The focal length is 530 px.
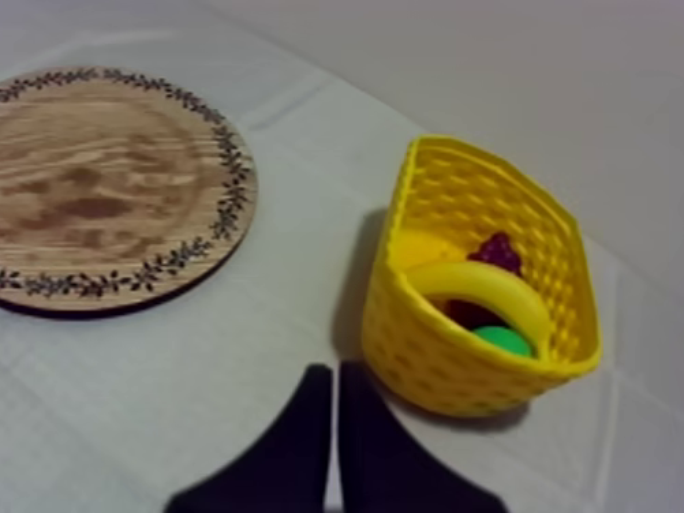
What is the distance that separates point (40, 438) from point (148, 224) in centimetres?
18.9

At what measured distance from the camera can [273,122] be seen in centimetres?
55.2

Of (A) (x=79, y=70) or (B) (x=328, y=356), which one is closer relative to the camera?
(B) (x=328, y=356)

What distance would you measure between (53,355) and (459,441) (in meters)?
0.291

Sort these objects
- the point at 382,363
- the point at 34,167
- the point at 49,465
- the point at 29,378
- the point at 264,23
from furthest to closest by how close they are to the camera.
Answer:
the point at 264,23 > the point at 34,167 > the point at 382,363 > the point at 29,378 > the point at 49,465

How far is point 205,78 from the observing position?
0.563m

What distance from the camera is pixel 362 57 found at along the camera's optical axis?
651 mm

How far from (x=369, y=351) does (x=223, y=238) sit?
14.4 cm

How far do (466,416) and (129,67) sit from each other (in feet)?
1.613

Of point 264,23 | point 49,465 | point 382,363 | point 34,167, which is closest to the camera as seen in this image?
point 49,465

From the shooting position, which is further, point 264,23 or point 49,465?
point 264,23

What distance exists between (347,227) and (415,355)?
0.183 metres

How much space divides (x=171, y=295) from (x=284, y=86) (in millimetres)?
338

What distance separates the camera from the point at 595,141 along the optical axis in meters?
0.588

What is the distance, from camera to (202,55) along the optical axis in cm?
59.3

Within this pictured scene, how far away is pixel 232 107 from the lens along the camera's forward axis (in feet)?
1.791

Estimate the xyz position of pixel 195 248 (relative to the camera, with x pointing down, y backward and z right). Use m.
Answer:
(-0.006, -0.392, -0.111)

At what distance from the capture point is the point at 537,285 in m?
0.462

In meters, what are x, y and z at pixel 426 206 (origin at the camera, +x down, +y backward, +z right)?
(-0.047, -0.492, 0.079)

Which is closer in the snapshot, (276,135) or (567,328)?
(567,328)

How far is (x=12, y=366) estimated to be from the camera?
0.284m

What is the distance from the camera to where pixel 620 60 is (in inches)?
20.84

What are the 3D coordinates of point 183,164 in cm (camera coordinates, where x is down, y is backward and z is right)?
(-8.2, -45.4, -14.1)
